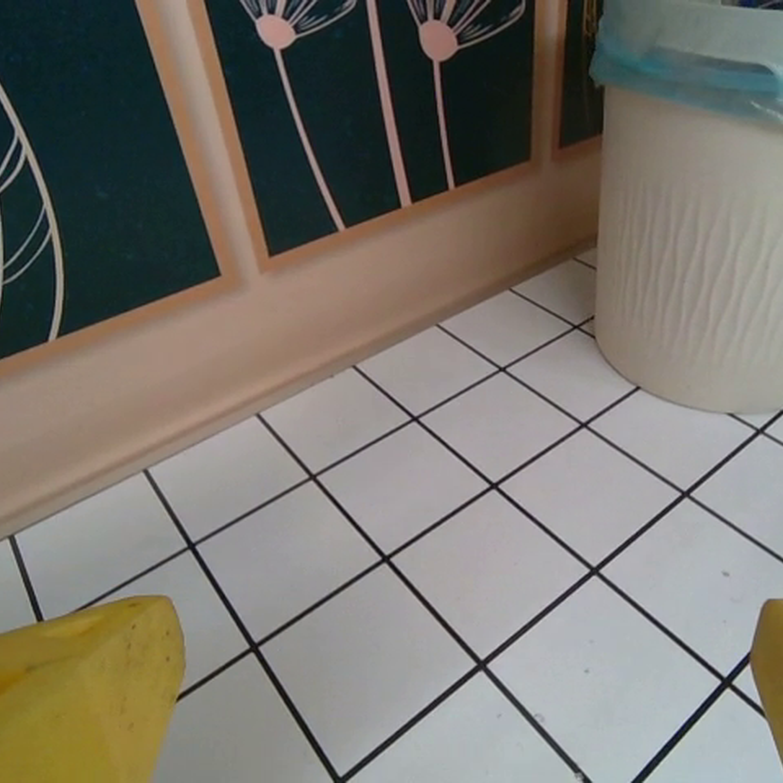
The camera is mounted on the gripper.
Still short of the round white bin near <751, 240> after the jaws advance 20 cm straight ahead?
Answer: Yep.
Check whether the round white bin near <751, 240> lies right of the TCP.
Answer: Yep.
